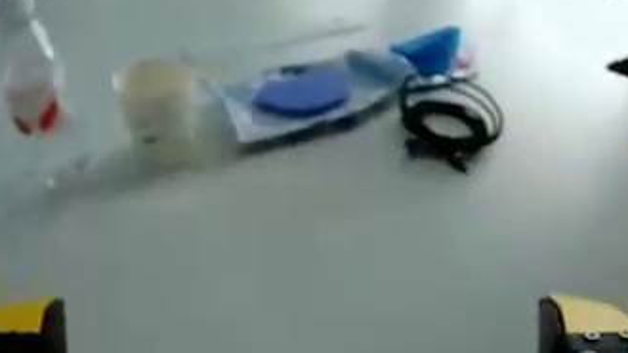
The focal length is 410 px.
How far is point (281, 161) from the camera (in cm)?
36.0
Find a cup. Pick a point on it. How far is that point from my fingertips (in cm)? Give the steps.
Where the fingertips would meet: pixel (290, 289), depth ≈ 12.4 cm
Cup: pixel (157, 103), depth ≈ 30.2 cm
Forward = object depth - fingertip depth = 30.2 - 12.4 = 17.8 cm
Right of the fingertips ≈ -10.7 cm
Down from the fingertips ≈ -7.4 cm
Distance = sqrt(forward^2 + right^2 + down^2) = sqrt(17.8^2 + (-10.7)^2 + (-7.4)^2) = 22.0 cm
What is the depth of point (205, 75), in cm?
48.1
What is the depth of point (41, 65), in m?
0.259
